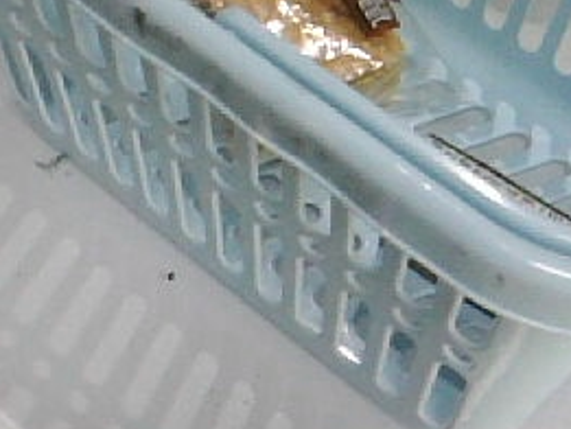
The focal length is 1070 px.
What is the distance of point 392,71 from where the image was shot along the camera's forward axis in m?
0.447

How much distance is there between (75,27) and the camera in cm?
34.9

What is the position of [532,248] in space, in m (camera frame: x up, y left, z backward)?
(-0.007, -0.053, -0.232)

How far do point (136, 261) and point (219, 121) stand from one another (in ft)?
0.382

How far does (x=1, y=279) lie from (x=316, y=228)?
0.162m

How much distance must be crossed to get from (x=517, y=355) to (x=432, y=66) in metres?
0.221

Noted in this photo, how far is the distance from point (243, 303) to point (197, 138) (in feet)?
0.347

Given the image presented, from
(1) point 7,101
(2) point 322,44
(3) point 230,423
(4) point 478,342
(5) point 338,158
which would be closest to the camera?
(5) point 338,158

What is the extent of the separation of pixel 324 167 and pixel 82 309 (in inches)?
7.93

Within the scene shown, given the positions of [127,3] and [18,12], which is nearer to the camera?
[127,3]

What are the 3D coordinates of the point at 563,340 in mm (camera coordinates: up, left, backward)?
(-35, -77, -296)

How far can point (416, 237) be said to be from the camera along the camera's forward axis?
244mm

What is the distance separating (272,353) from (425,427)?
2.70 inches

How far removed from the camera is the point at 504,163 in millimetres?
470

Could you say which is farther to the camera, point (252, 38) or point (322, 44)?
point (322, 44)

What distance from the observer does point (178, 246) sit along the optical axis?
43.9 cm

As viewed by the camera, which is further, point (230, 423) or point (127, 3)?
point (230, 423)

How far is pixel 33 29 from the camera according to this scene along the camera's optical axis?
1.240ft

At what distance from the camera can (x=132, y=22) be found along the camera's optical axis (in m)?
0.270

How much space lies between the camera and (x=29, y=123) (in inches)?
18.41

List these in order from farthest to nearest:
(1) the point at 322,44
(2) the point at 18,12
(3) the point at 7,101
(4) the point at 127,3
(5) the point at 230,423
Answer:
1. (3) the point at 7,101
2. (1) the point at 322,44
3. (5) the point at 230,423
4. (2) the point at 18,12
5. (4) the point at 127,3

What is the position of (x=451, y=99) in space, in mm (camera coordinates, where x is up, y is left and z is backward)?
(52, -75, -489)

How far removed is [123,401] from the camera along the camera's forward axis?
1.332ft
